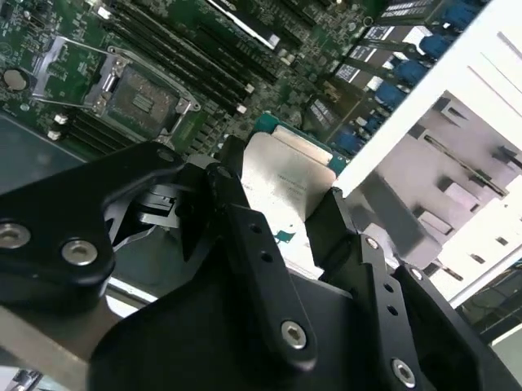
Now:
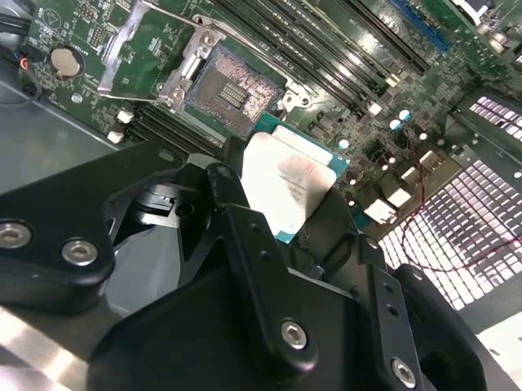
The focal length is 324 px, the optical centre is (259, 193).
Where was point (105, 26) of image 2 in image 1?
[43, 54]
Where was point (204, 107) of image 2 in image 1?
[122, 112]
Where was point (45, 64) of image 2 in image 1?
[0, 82]
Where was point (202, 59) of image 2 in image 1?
[117, 77]
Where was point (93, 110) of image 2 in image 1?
[37, 116]
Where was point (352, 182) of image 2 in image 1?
hidden
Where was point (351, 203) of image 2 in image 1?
hidden
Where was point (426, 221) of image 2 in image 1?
hidden
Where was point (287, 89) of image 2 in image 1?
[180, 97]
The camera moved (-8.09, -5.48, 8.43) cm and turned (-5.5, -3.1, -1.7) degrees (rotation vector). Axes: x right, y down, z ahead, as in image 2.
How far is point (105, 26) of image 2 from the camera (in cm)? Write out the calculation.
Match in image 1: (43, 54)
Lens distortion: small
With the camera's turn undone = (43, 54) rotated by (5.5, 3.1, 1.7) degrees = (63, 15)
Shift in x = 63 - 105 = -42 px
Pixels from centre = 63 - 259 = -196 px
Depth = (focal length × move right - pixels from centre × move ahead) / shift = (324 × (-8.09) - (-196) × 8.43) / (-42) = (-2621.16 - (-1652.28)) / (-42) = -968.88 / (-42) = 23.1 cm
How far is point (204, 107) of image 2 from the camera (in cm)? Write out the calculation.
Match in image 1: (122, 112)
Lens distortion: small
With the camera's turn undone = (122, 112) rotated by (5.5, 3.1, 1.7) degrees = (141, 76)
Shift in x = 141 - 204 = -63 px
Pixels from centre = 141 - 259 = -118 px
Depth = (focal length × move right - pixels from centre × move ahead) / shift = (324 × (-8.09) - (-118) × 8.43) / (-63) = (-2621.16 - (-994.74)) / (-63) = -1626.42 / (-63) = 25.8 cm
